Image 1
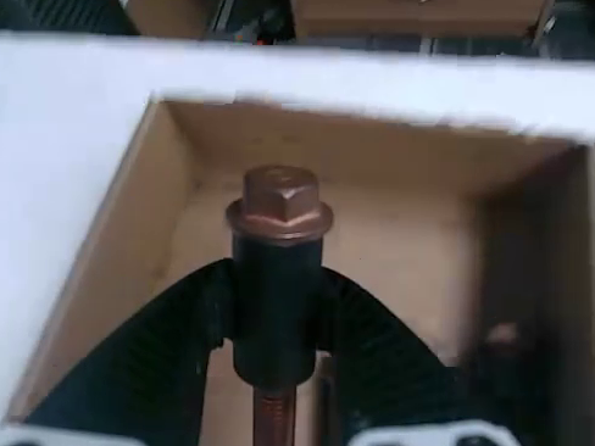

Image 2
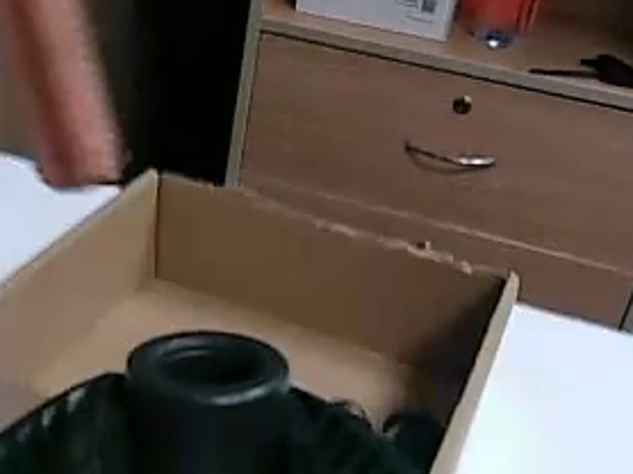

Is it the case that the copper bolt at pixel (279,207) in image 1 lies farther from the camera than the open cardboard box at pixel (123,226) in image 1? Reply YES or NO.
NO
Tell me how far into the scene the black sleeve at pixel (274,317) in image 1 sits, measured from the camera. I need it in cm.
Roughly 12.4 centimeters.
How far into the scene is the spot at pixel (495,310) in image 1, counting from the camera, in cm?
It's about 20.4 centimeters away.
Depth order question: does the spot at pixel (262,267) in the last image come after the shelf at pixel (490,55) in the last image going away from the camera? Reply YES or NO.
NO
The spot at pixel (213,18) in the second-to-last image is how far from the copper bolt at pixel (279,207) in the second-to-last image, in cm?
roughly 135.6 centimeters
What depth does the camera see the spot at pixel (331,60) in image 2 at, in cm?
It's about 119.6 centimeters away.
